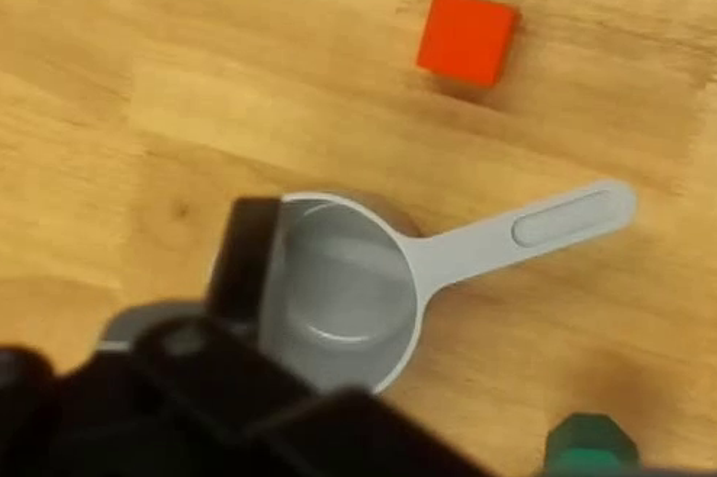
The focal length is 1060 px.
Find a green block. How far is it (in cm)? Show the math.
Location: (590, 441)
Endpoints: (546, 445), (636, 445)
Size in the image = 636 - 546 = 90 px
Real size ≈ 3.8 cm
Depth = focal length × real size / size in the image = 1060 × 3.8 / 90 = 44.8 cm
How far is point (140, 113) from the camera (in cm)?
48.4
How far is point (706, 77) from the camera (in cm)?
43.0
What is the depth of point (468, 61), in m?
0.421
